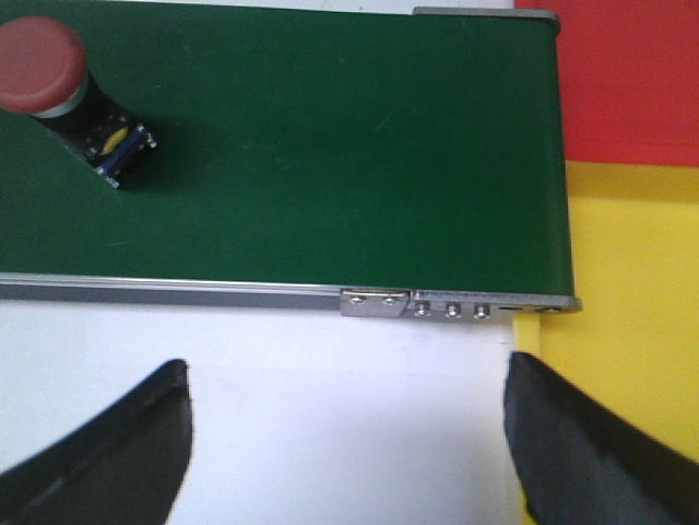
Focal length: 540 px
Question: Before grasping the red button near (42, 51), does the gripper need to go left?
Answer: yes

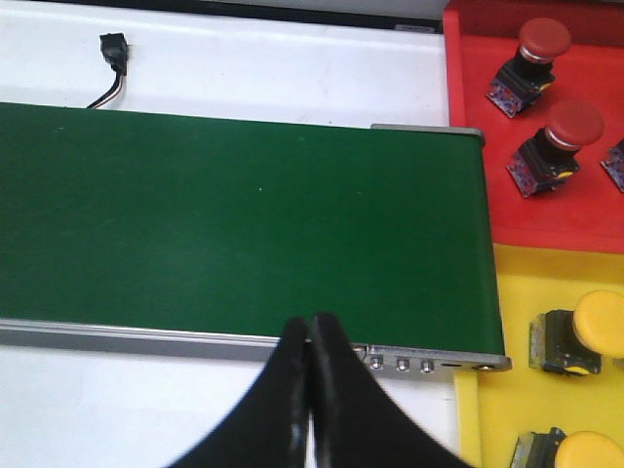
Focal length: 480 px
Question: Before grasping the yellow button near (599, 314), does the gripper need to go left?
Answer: no

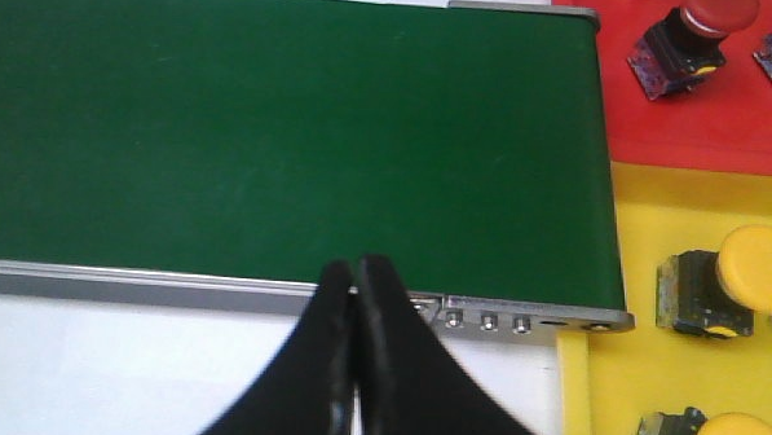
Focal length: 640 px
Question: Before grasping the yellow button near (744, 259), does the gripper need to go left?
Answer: no

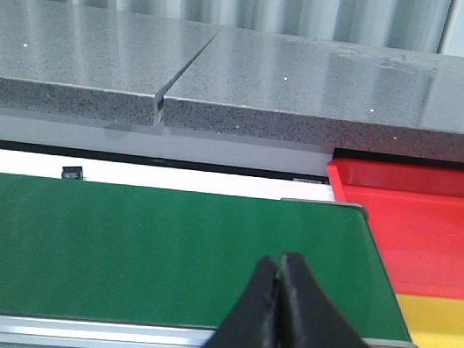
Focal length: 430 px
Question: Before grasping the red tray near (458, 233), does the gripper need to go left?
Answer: no

